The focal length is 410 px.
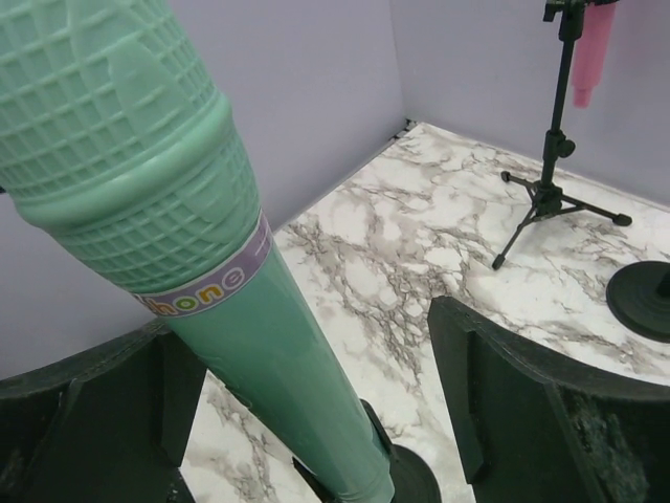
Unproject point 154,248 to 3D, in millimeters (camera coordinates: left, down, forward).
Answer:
(37, -1, 82)

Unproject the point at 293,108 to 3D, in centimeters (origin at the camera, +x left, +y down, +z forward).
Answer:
(7.5, -24.6, 69.6)

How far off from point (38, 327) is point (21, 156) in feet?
2.149

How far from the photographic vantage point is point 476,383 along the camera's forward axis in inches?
4.06

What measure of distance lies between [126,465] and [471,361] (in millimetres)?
85

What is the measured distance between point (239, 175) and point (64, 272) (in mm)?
611

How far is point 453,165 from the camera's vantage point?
73.9cm

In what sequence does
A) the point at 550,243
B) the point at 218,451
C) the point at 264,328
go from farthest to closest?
the point at 550,243, the point at 218,451, the point at 264,328

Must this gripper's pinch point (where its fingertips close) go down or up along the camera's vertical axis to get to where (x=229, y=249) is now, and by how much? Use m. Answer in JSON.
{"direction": "up", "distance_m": 0.020}

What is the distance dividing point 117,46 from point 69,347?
27.92 inches

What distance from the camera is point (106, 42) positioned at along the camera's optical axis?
0.212 ft

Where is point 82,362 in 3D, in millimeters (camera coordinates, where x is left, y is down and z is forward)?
(56, 24, 88)

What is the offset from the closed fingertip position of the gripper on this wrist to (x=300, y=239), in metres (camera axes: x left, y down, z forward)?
(0.058, -0.044, 0.565)

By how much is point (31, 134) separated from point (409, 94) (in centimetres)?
85.2

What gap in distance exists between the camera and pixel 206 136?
78 millimetres

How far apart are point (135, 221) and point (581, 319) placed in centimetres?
55.2

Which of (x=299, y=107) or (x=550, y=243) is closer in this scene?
(x=550, y=243)

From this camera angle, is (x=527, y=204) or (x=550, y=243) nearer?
(x=550, y=243)

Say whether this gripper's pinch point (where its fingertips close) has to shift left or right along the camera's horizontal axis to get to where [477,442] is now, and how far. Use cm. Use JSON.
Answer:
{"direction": "right", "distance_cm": 4.2}

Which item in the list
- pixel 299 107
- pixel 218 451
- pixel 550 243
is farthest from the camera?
pixel 299 107

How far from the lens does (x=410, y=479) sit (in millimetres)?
424

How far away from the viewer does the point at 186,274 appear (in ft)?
0.291

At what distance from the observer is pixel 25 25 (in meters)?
0.060

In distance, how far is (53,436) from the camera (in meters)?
0.067

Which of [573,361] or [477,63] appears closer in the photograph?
[573,361]

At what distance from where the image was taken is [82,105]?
0.066m

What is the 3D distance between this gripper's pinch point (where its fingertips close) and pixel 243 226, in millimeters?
64
